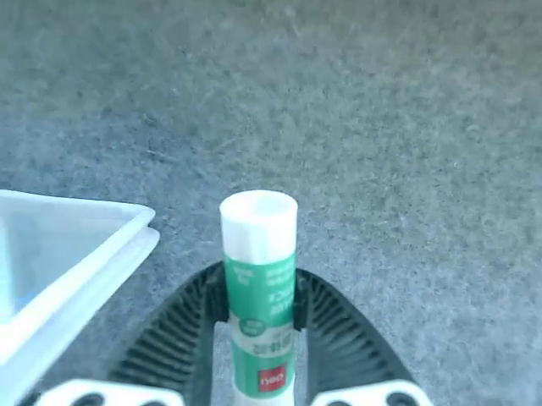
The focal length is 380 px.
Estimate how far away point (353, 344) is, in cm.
9.2
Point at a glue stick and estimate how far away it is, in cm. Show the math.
Location: (268, 287)
Edges: (229, 298), (293, 298)
Apparent size = 293 - 229 = 64 px
Physical size ~ 2.0 cm
Distance = focal length * physical size / apparent size = 380 * 2.0 / 64 = 11.9 cm
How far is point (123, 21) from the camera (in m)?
0.313
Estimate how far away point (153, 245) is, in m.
0.259
